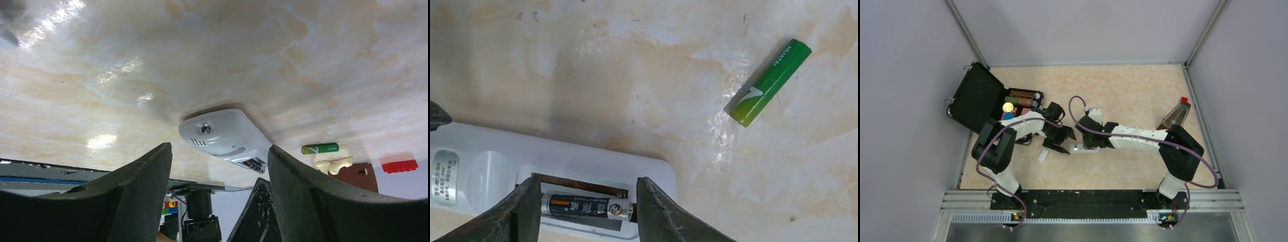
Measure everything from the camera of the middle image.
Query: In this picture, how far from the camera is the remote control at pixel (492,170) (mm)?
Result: 164 mm
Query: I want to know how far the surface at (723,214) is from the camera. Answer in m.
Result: 0.194 m
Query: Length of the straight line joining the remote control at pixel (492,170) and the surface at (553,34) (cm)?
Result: 7.0 cm
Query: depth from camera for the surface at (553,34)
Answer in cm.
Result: 16.9 cm
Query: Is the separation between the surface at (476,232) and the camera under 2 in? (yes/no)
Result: No
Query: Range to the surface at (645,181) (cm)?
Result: 13.7 cm
